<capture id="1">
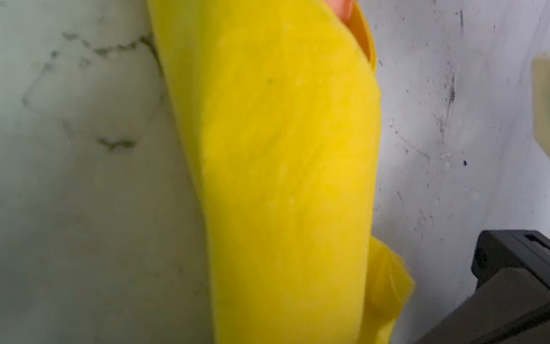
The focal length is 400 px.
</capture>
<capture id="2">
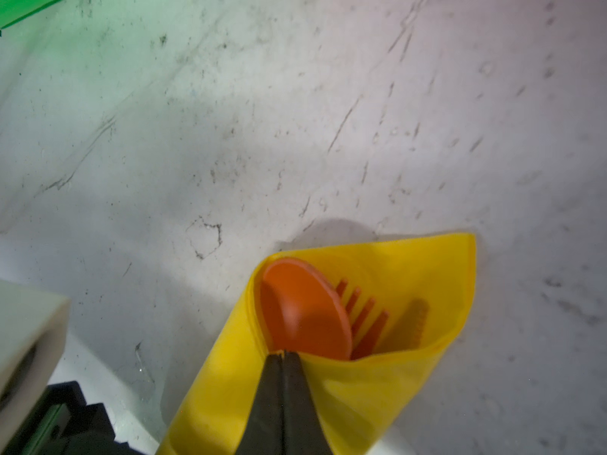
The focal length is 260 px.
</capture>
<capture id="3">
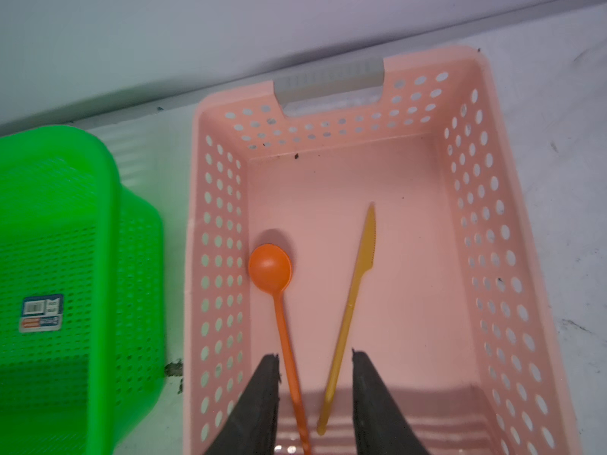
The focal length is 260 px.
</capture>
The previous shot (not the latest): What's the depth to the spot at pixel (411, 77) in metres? 0.09 metres
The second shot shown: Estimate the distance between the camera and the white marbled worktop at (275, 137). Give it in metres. 0.11 metres
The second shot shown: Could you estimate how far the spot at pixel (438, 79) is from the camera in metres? 0.09 metres
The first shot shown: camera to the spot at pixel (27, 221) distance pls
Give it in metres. 0.08 metres
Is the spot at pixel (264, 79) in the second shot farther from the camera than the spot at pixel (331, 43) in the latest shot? nope
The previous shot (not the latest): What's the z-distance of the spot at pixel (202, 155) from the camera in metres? 0.13 metres
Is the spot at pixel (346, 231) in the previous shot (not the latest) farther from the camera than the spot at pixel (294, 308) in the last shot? nope
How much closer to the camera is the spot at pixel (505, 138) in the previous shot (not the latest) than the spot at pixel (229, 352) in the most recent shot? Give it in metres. 0.12 metres
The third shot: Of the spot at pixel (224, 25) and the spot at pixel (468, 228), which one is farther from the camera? the spot at pixel (224, 25)
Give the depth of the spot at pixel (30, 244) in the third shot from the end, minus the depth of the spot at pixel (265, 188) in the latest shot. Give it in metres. -0.18 metres
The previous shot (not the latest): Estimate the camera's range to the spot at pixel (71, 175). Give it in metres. 0.18 metres
